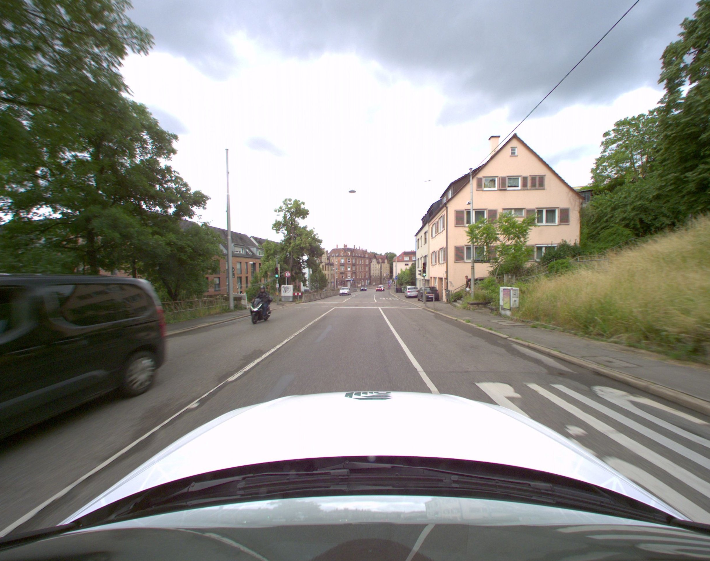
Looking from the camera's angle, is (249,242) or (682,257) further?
(249,242)

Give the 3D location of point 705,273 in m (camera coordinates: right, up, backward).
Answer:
(9.76, 0.18, -7.51)

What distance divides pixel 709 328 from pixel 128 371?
9.59m

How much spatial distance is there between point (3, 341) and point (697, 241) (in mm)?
20331

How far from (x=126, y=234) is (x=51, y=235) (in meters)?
8.14

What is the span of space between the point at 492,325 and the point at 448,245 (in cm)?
1391

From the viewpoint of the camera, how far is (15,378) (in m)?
2.76

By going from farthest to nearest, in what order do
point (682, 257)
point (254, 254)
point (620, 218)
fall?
point (254, 254) → point (620, 218) → point (682, 257)

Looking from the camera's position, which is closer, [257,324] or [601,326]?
[601,326]

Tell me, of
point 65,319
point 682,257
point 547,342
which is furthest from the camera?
point 682,257

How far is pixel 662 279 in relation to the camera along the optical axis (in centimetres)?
699

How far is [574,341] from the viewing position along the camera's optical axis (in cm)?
719

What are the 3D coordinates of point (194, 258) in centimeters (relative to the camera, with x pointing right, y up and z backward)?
(-1046, 139, -1869)

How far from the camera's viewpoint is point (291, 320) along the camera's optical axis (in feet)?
44.2

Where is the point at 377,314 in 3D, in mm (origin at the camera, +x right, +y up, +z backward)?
(1262, -1888, -15758)

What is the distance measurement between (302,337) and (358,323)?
358 centimetres

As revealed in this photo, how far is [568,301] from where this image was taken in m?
8.59

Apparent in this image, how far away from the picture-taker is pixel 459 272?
2329 centimetres

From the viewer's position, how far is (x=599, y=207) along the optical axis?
2659cm

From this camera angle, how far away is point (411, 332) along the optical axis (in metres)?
9.36

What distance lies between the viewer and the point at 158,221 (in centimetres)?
1515

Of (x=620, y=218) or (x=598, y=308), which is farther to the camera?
(x=620, y=218)

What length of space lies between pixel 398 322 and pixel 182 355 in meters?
8.53
